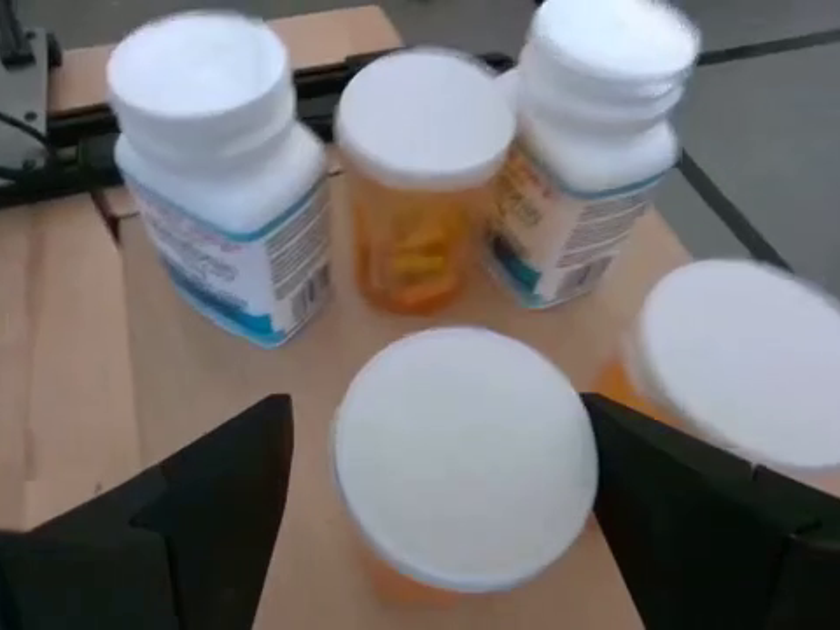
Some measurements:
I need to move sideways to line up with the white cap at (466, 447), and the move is 0.003 m right.
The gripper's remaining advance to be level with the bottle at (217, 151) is 0.032 m.
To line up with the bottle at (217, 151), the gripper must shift left.
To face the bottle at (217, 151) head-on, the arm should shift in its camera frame up.
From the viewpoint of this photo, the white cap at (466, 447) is 0.089 m away.
